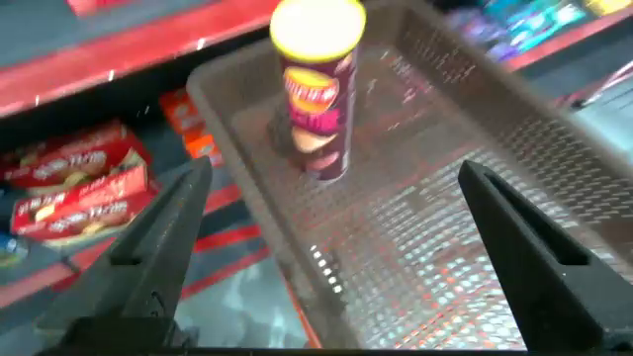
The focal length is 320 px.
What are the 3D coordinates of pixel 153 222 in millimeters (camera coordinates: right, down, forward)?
(-44, 12, 89)

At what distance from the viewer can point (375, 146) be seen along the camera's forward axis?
0.478 m

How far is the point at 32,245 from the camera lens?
2.212 ft

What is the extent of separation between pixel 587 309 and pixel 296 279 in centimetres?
24.7

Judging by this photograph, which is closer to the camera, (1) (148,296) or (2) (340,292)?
(1) (148,296)

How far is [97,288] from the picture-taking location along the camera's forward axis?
0.221 feet

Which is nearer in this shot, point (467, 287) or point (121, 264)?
point (121, 264)

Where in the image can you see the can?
(316, 89)

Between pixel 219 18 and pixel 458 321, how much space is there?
1.545 ft

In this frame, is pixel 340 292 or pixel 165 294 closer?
pixel 165 294

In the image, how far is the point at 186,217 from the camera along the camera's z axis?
9.9cm

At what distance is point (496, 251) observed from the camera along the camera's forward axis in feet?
0.325

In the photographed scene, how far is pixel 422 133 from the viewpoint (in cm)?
48.3

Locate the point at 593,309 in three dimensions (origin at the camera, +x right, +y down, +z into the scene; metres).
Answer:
(0.056, 0.027, 0.065)

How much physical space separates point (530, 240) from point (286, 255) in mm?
234

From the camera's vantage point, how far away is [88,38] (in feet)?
1.296

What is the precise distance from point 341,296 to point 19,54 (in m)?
0.478

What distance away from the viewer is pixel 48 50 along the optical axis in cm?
38.4
